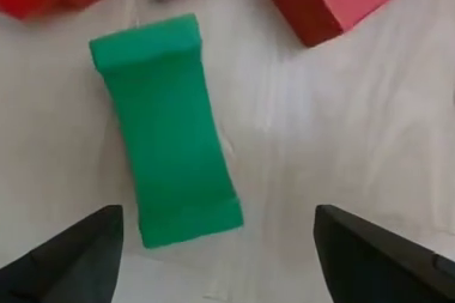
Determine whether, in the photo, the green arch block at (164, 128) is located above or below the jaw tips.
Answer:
above
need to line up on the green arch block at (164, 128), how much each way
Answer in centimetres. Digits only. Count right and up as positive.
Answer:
[-1.6, 2.2]
